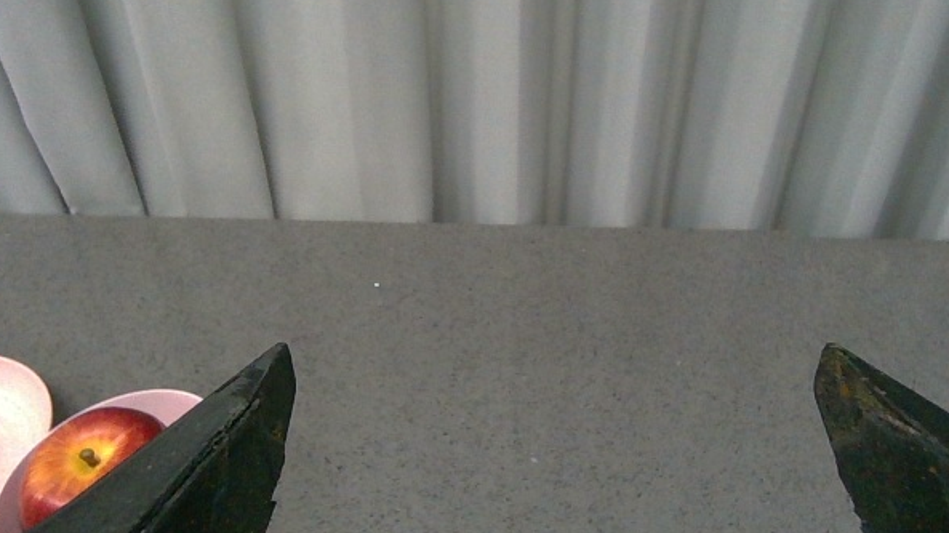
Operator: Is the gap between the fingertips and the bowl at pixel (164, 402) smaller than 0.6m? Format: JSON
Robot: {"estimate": true}
